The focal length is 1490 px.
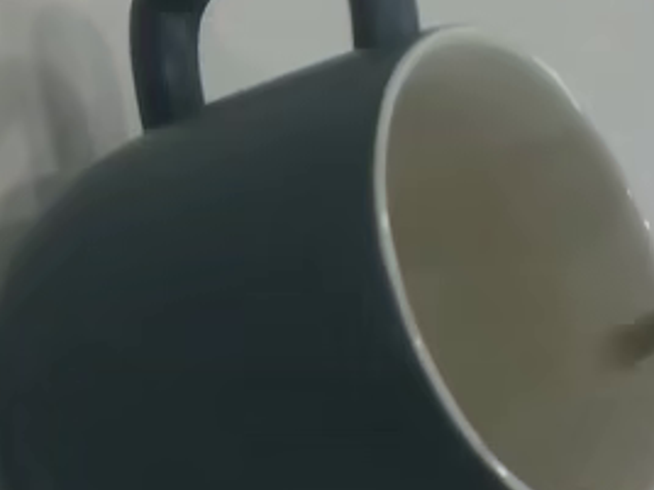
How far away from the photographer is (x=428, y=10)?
0.41 meters

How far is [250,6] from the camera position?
0.35m

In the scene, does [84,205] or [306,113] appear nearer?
[306,113]

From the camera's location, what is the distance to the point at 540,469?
247 mm

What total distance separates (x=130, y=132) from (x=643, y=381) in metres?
0.12

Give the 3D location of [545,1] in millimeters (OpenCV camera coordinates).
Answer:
(68, -76, 466)

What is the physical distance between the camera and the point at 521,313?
0.880 ft

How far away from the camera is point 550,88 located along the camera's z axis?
256mm

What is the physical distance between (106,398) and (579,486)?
0.250 feet

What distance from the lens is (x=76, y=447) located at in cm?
23.4

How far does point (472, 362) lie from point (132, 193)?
0.229 ft

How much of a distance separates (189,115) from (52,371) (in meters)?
0.06

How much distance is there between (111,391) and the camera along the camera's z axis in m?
0.23

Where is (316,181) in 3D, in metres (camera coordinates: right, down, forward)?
(-0.002, -0.009, 0.213)

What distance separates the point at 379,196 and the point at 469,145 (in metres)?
0.06

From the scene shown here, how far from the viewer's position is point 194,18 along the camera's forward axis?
0.29m

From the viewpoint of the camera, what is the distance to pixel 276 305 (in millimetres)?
208

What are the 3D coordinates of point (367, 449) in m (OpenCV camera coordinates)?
(0.005, 0.028, 0.204)

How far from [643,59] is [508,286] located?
0.852 feet
